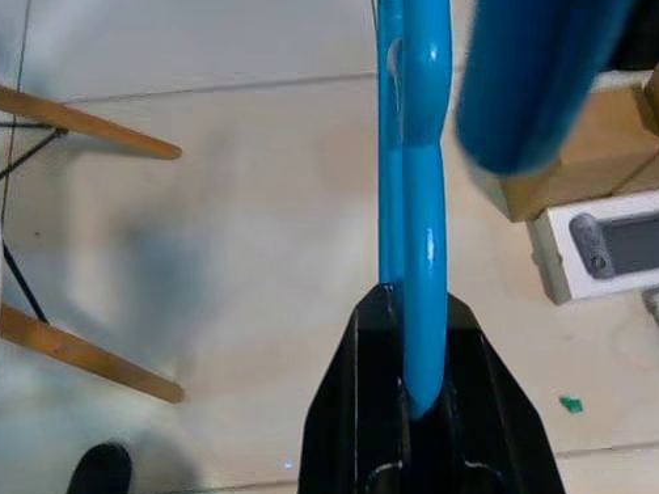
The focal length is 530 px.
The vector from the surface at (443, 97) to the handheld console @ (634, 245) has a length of 70 cm.
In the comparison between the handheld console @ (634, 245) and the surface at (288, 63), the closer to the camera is the handheld console @ (634, 245).
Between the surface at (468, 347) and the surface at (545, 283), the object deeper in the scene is the surface at (545, 283).
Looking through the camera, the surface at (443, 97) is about 7 cm away.
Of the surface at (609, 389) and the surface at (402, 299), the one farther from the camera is the surface at (609, 389).
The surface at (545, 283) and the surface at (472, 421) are 68 cm apart.
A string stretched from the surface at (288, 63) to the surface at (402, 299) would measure 80 cm.
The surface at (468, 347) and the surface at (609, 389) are 68 cm apart.
